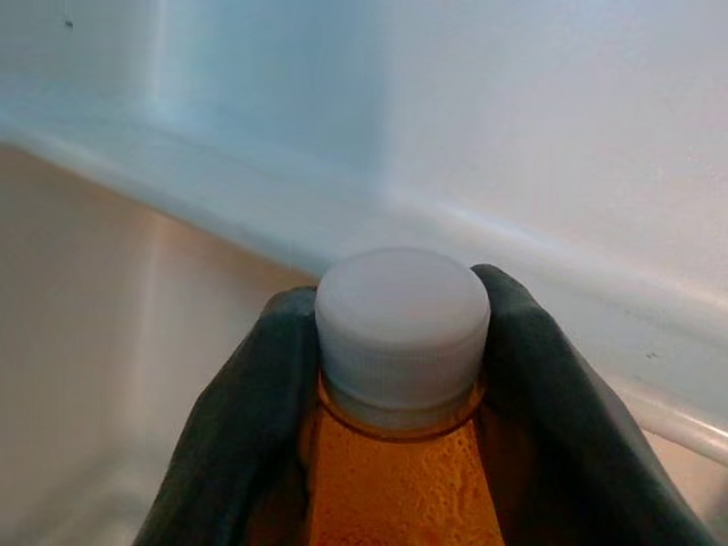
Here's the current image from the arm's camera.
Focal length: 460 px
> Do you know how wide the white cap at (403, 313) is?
about 0.025 meters
